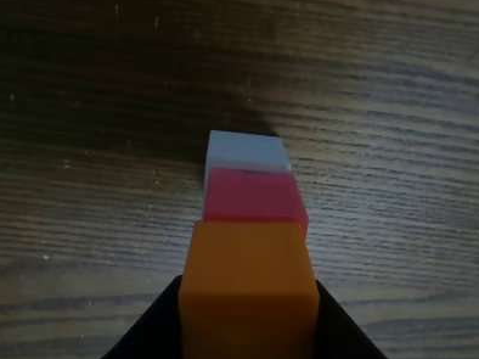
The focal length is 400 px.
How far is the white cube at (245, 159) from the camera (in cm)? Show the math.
Physical size ≈ 2.7 cm
Opposite edges: (206, 159), (288, 159)
Apparent size = 288 - 206 = 82 px
Depth = focal length · physical size / apparent size = 400 · 2.7 / 82 = 13.2 cm
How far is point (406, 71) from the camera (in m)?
0.137
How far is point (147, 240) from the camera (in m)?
0.156
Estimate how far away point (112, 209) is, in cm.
15.1
